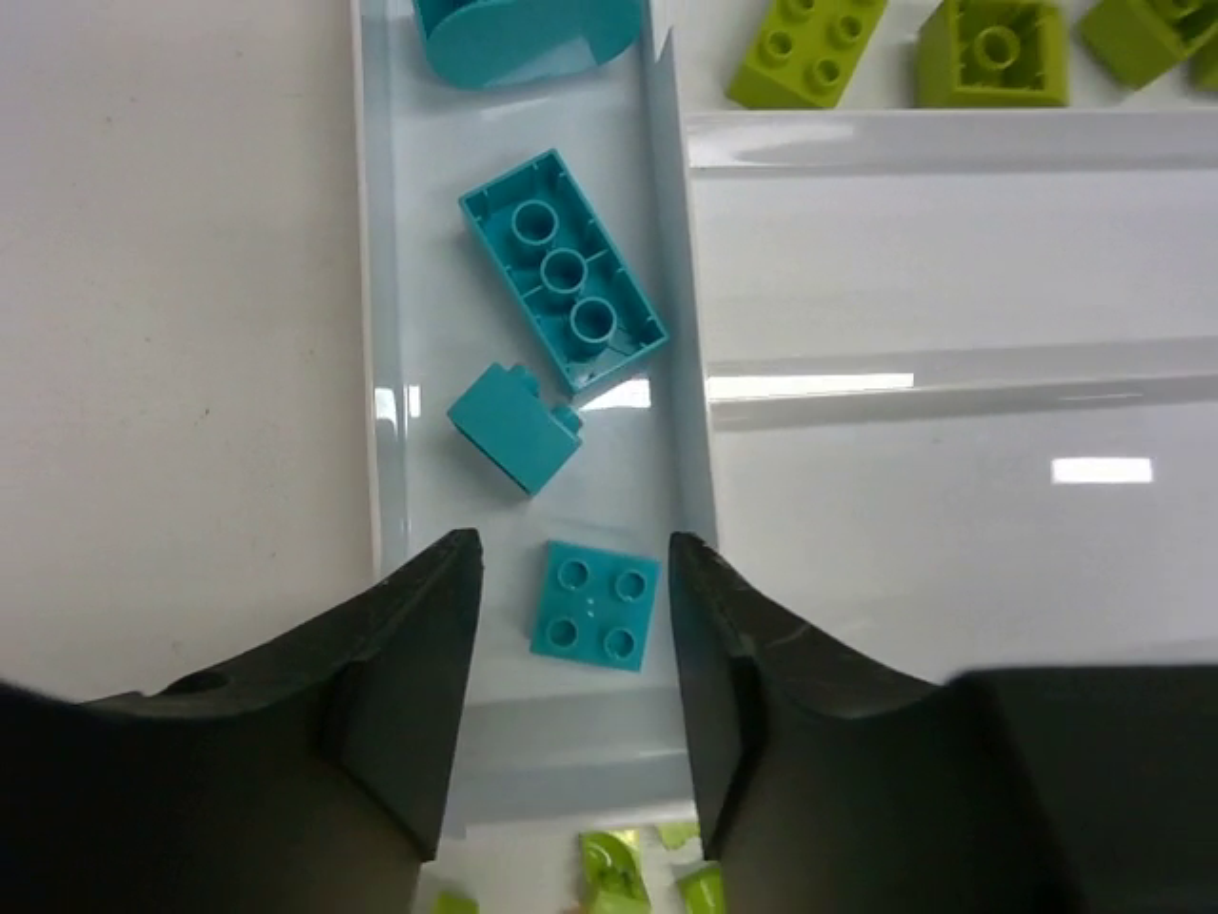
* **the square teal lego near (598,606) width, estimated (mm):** 31
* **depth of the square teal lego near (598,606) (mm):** 204
